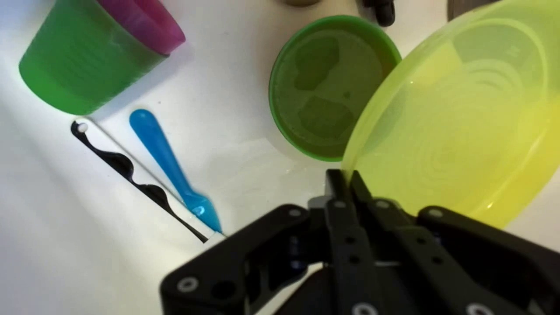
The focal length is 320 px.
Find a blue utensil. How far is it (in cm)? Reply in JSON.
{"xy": [145, 125], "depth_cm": 29.2}
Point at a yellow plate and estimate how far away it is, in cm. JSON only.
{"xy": [453, 147], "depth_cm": 20.0}
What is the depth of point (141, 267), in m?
0.332
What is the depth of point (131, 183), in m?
0.306
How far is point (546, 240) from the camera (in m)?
0.434
